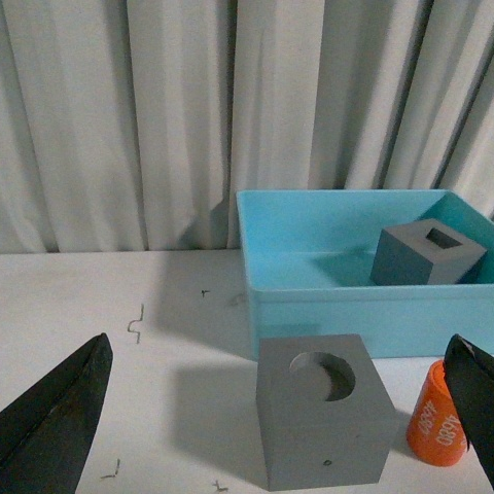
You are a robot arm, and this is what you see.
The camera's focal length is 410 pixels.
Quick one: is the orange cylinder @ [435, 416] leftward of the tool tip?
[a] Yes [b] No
[b]
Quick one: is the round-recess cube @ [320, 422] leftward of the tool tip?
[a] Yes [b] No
[b]
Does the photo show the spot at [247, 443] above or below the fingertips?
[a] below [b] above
[a]
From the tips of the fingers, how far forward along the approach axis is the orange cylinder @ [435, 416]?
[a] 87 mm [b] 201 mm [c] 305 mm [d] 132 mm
[d]
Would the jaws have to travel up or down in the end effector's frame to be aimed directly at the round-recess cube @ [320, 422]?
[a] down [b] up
[a]
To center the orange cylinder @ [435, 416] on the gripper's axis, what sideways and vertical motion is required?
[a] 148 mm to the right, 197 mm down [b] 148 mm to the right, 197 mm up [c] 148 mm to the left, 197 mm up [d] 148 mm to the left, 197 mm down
[a]
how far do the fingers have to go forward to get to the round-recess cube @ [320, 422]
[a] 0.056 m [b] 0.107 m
[b]
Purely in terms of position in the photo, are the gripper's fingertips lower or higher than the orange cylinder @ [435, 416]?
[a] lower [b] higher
[b]
